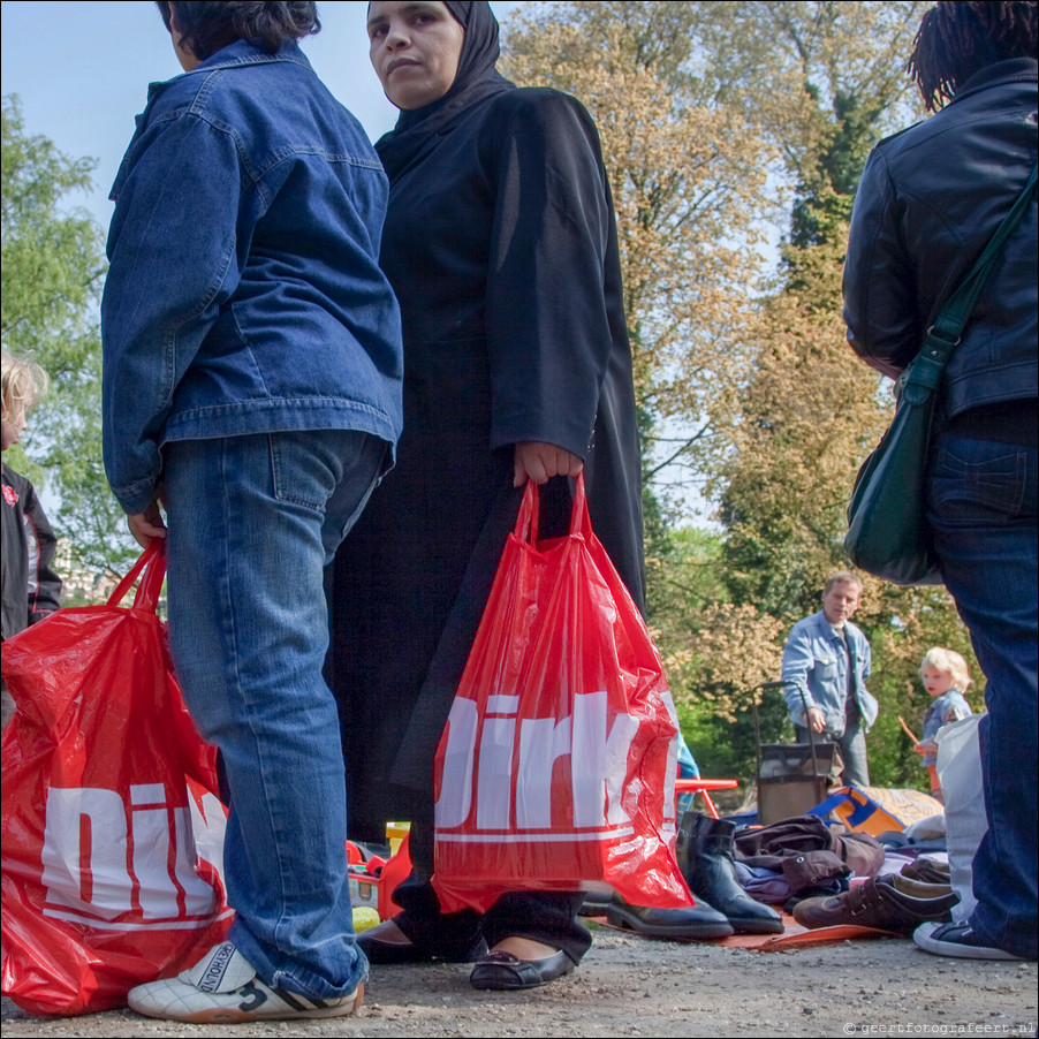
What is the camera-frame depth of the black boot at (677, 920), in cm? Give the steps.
Edges: (607, 917), (728, 919)
Actual size parallel to the image plane ≈ 35.9 cm
Size in the image = √((728 - 607)² + (919 - 917)²) = 121 px
Focal length ≈ 1210 px
Depth = focal length × actual size / size in the image = 1210 × 35.9 / 121 = 359.0 cm
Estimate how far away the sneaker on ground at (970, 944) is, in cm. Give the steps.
Edges: (913, 934), (1028, 959)
Actual size parallel to the image plane ≈ 28.7 cm
Size in the image = √((1028 - 913)² + (959 - 934)²) = 118 px
Depth = focal length × actual size / size in the image = 1210 × 28.7 / 118 = 294.3 cm
